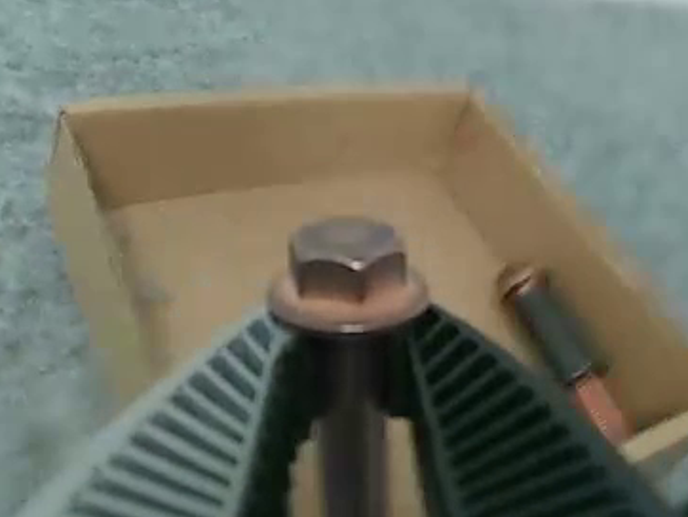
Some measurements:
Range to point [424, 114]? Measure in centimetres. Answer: It's about 31.4cm away.
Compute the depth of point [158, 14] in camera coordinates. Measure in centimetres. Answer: Roughly 37.9cm.
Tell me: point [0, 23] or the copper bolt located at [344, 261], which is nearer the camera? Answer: The copper bolt located at [344, 261] is closer.
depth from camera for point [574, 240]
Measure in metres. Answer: The camera is 0.292m from point [574, 240].
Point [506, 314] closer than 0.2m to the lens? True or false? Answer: false
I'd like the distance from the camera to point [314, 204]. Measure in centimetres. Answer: Looks like 30.9cm.
